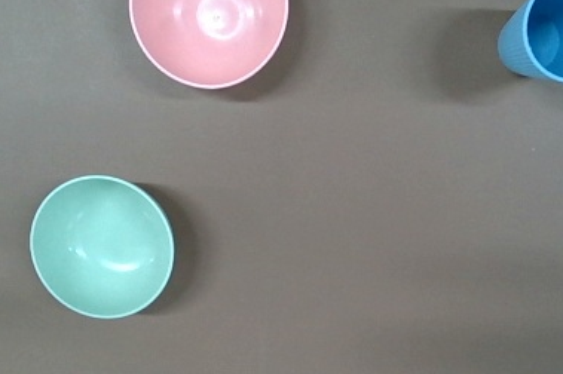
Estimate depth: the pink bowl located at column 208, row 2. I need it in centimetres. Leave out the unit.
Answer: 52.0
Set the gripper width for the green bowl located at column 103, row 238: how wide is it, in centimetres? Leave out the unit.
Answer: 13.1
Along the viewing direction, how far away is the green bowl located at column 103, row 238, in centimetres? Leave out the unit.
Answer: 57.7
